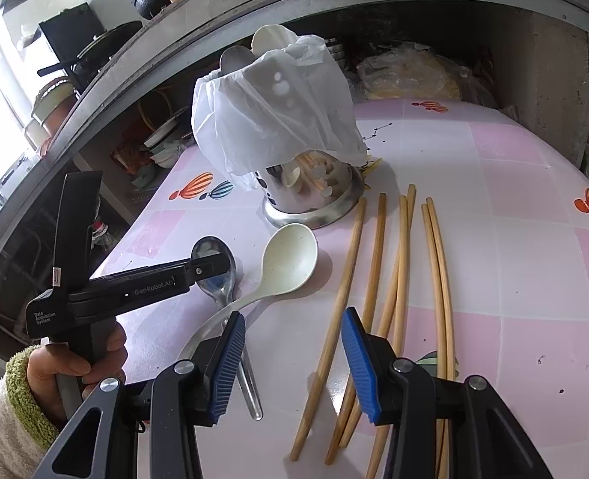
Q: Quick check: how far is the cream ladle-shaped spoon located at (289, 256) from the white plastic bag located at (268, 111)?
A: about 11.9 centimeters
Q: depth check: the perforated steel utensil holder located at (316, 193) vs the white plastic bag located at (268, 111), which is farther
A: the perforated steel utensil holder
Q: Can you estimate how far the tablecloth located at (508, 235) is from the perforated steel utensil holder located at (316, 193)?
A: about 18.5 centimeters
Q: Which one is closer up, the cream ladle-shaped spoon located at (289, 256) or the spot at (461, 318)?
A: the spot at (461, 318)
